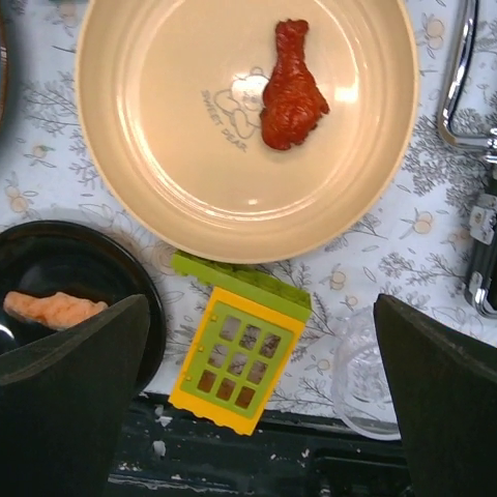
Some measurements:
Query: If the camera pans right, does the yellow plate near column 173, row 71 leave the frame later or earlier than whatever is at the centre right now?
Result: earlier
Query: Would a gripper starting at the left edge of the image have more or less risk of hitting the yellow plate near column 173, row 71 than one at the right edge?
Result: more
